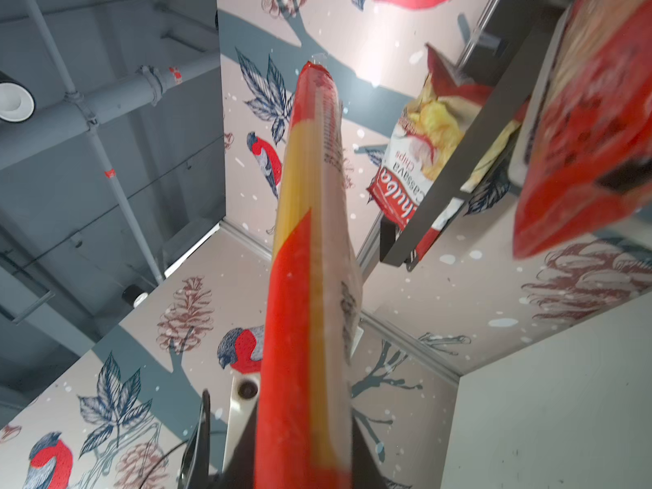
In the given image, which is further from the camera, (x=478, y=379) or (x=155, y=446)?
(x=478, y=379)

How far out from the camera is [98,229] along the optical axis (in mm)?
2598

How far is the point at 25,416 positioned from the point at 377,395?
0.901 metres

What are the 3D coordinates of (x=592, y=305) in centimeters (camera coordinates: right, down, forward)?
(51.2, 11.1, 58.3)

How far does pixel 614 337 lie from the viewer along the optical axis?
1.631 feet

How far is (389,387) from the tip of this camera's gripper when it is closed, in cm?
86.2

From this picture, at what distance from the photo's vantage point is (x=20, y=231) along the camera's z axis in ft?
6.635

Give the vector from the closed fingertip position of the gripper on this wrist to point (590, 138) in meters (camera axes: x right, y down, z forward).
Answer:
(0.106, -0.086, 0.015)

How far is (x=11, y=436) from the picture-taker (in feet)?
1.880

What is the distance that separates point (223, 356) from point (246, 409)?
0.807 meters

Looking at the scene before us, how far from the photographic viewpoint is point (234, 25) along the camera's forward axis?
1.914ft

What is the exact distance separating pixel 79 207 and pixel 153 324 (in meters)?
2.443

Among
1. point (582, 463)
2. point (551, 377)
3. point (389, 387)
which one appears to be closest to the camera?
point (582, 463)

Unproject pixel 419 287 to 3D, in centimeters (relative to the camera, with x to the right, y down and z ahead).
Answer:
(25.3, 11.0, 78.7)

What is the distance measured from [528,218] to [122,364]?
0.925 m

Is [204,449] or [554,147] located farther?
[204,449]

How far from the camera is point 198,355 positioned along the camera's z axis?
2.529ft

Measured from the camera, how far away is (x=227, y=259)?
964mm

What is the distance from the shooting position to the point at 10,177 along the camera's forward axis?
5.986ft

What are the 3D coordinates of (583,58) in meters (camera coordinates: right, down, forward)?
(0.125, -0.085, 0.145)

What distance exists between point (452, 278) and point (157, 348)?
824 mm

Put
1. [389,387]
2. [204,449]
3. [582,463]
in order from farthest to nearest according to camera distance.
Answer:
1. [389,387]
2. [582,463]
3. [204,449]

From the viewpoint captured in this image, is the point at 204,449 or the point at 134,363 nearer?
the point at 204,449

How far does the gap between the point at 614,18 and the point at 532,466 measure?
0.622 metres

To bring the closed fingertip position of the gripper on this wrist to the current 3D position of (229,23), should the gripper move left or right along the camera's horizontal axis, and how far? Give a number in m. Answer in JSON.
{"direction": "left", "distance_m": 0.207}

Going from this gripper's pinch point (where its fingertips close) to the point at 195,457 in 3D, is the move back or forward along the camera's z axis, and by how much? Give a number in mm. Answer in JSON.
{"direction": "forward", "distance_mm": 87}

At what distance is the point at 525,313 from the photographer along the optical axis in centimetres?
67.0
